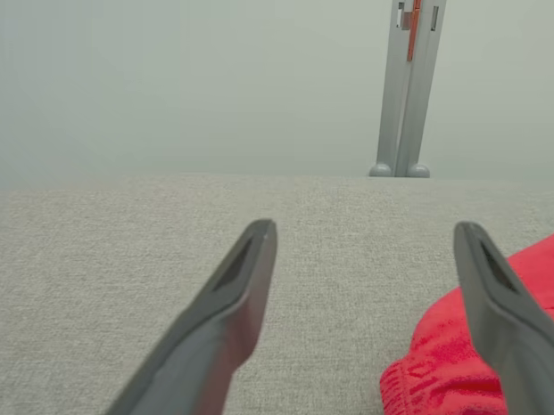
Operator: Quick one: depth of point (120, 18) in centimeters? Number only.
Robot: 65.7
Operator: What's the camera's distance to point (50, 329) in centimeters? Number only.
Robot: 26.7
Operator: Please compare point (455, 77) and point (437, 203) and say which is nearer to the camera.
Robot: point (437, 203)
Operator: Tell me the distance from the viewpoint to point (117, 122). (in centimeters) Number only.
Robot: 74.0
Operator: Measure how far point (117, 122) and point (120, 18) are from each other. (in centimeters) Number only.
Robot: 16.0
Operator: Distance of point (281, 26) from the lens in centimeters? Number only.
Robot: 64.6
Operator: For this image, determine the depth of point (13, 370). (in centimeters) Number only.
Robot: 24.5
